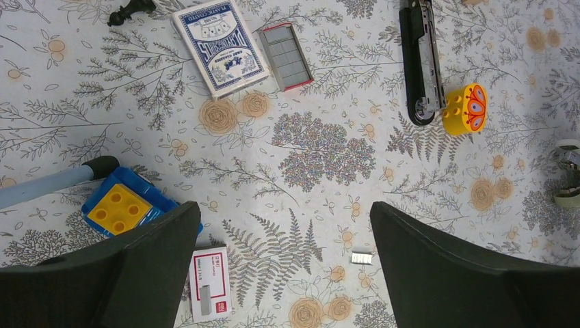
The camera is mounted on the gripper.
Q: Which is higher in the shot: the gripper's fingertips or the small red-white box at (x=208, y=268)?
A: the gripper's fingertips
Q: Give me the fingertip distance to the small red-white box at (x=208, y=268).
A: 6.8 in
